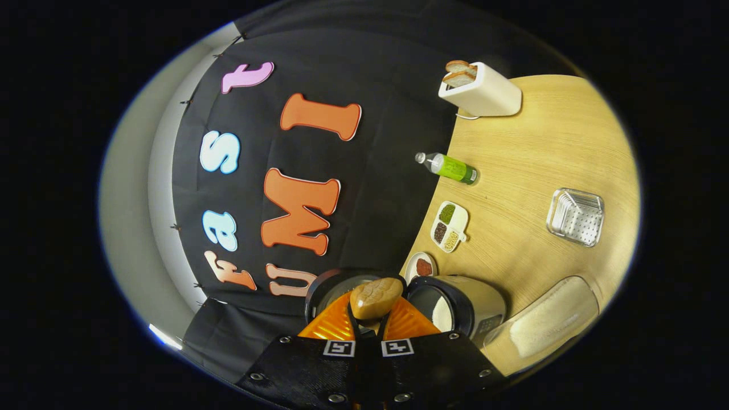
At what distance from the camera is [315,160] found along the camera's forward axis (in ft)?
2.166

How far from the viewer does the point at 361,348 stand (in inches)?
2.56

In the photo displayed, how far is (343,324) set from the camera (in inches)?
3.43

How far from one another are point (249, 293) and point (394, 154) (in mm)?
1216

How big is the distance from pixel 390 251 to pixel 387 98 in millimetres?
783

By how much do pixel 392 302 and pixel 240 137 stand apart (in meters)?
0.819

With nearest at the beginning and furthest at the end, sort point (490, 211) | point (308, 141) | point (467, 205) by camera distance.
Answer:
point (490, 211)
point (467, 205)
point (308, 141)

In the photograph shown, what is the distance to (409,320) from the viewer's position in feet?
0.299

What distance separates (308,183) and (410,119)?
50.7cm

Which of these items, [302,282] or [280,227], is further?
[302,282]

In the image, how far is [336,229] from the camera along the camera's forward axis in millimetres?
776

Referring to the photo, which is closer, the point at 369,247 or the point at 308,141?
the point at 308,141

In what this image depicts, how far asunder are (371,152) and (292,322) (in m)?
1.235

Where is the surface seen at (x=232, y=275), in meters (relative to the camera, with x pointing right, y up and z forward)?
(-0.779, -0.439, 0.793)

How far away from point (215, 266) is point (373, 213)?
99.1 centimetres

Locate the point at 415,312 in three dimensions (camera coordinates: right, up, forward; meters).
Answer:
(0.033, -0.077, 0.101)

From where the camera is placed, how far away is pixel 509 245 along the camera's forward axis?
347mm

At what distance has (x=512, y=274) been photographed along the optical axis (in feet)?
1.001

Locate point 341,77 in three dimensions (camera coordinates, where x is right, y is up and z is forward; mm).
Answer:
(-97, 601, 541)

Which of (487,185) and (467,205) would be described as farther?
(467,205)

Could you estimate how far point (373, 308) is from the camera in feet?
0.318

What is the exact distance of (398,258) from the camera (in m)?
0.886

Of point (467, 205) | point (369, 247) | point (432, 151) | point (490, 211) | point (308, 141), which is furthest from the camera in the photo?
point (369, 247)
